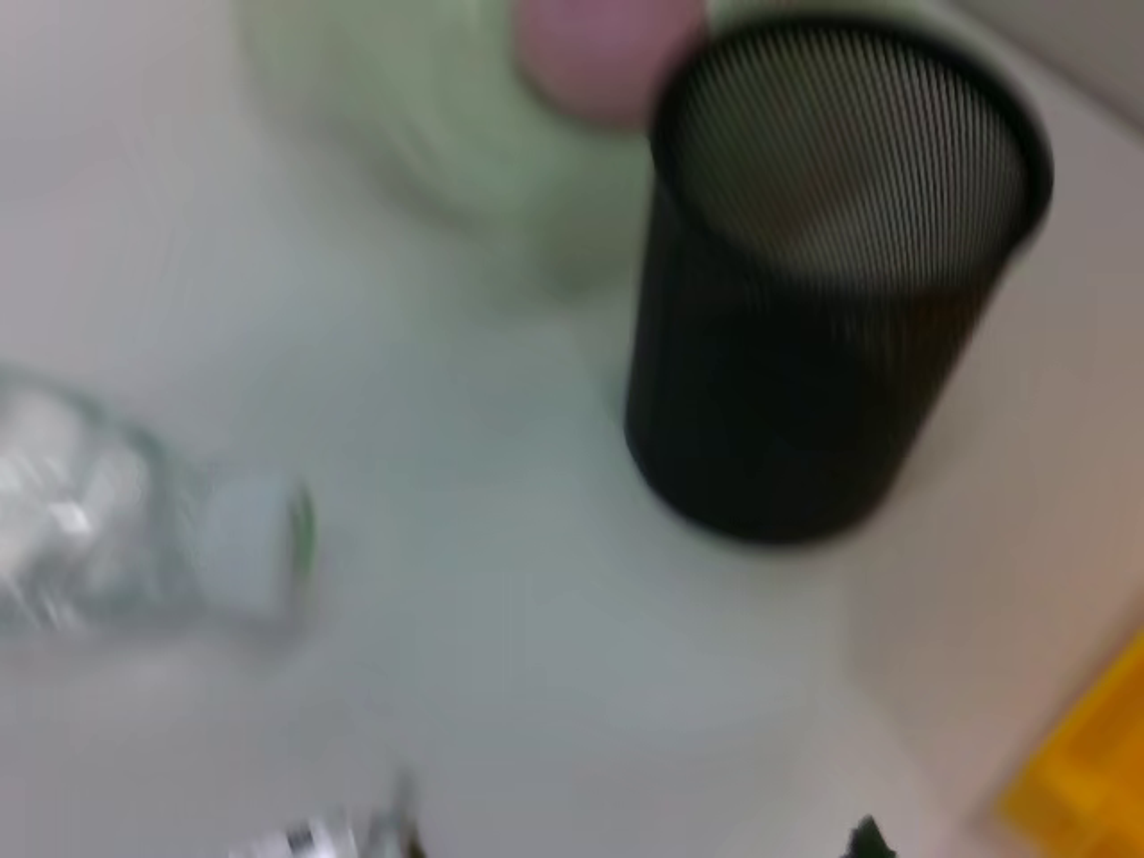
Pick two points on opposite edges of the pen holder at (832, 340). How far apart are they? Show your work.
Real size ≈ 7.8 cm
Edge pixels: (655, 187), (956, 359)
Size in pixels = √((956 - 655)² + (359 - 187)²) = 347 px
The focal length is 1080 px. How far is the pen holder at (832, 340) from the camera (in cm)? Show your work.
Depth = focal length × real size / size in pixels = 1080 × 7.8 / 347 = 24.3 cm
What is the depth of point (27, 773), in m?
0.258
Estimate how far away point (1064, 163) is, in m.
0.404
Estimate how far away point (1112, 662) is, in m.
0.289
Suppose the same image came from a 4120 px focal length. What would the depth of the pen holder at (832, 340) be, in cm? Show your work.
Depth = focal length × real size / size in pixels = 4120 × 7.8 / 347 = 92.6 cm
